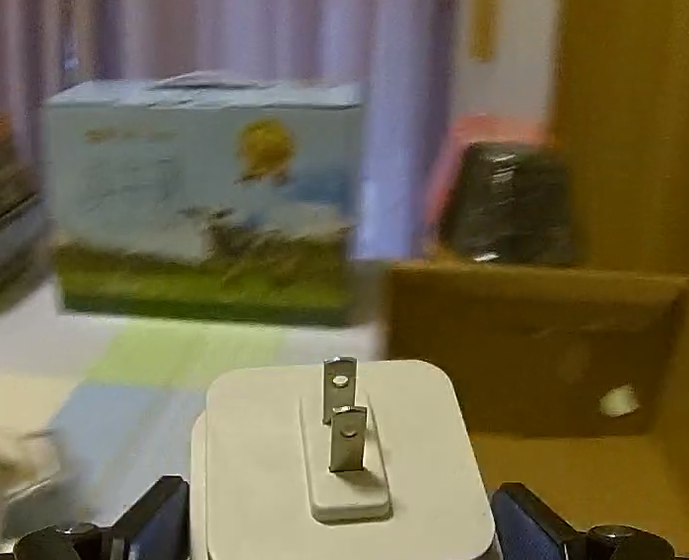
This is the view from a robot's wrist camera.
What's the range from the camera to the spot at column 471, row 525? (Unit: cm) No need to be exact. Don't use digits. twelve centimetres
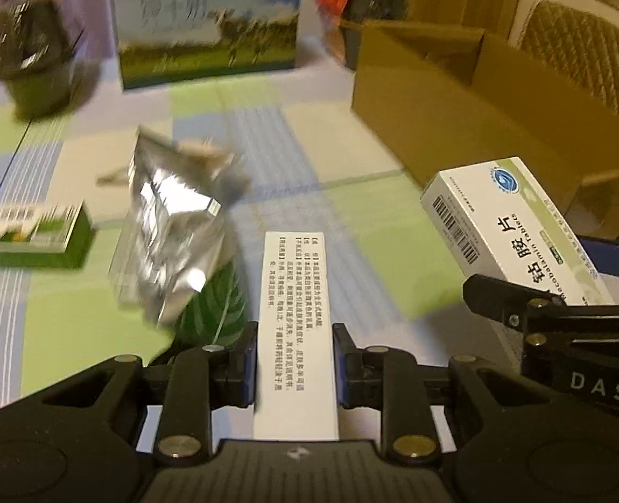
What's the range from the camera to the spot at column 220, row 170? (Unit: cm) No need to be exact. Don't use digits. thirty-five centimetres
